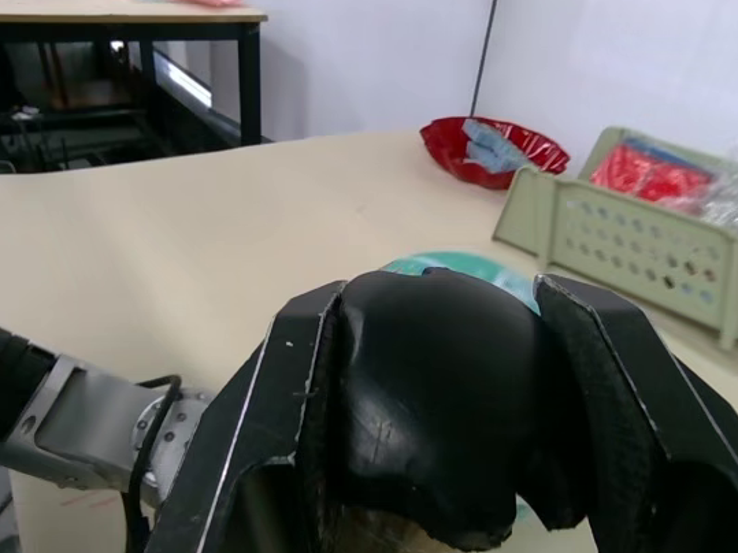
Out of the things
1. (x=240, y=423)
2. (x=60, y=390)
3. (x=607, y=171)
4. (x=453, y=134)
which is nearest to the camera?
(x=240, y=423)

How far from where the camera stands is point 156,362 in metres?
0.45

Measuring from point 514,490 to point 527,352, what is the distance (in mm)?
19

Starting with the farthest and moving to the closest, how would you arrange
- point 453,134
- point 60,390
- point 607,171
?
point 453,134 → point 607,171 → point 60,390

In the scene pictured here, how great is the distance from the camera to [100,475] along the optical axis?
0.29m

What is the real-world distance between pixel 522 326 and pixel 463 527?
3.1 cm

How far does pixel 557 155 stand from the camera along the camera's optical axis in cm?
81.7

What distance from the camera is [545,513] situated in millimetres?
70

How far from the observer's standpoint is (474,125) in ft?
2.87

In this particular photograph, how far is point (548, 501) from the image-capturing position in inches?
2.74

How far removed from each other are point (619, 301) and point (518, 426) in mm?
23

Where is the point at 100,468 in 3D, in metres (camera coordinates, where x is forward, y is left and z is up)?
(0.289, 0.141, -0.101)

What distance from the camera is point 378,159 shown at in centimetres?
84.0

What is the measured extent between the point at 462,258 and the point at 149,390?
7.97 inches

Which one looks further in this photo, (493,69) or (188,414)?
(493,69)

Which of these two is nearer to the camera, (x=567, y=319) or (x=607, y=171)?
(x=567, y=319)

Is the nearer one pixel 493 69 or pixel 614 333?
pixel 614 333

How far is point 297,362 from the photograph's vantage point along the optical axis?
6.8 cm

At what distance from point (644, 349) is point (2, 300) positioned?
0.56 metres

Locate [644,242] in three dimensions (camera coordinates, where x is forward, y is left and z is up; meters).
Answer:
(0.534, -0.282, 0.035)

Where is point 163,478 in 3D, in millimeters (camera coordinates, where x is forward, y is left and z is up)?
(278, 104, -102)

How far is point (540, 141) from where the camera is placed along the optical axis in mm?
847

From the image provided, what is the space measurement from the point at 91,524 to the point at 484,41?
40.36 inches
